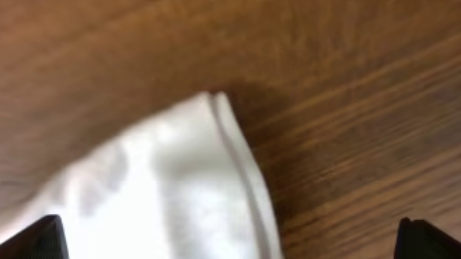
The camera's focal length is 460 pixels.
Let me know the depth of the white garment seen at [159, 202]. Use a full sentence.
The camera is separated from the white garment by 4.9 inches.

What's the horizontal offset of the white garment from the tool tip in this view? Use a full sentence.
The lateral offset of the white garment from the gripper fingertips is 0.9 inches left.

